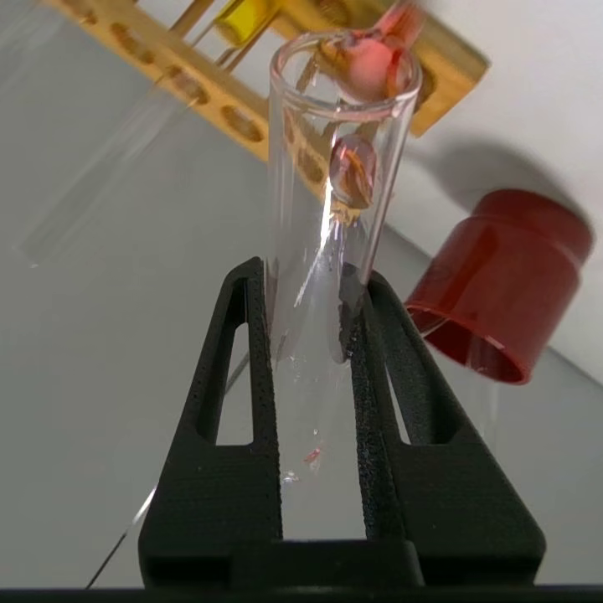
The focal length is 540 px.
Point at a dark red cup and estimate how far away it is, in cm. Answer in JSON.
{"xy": [501, 286], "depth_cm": 28.5}
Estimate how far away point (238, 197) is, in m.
0.450
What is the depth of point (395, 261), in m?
0.468
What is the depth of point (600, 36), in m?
0.199
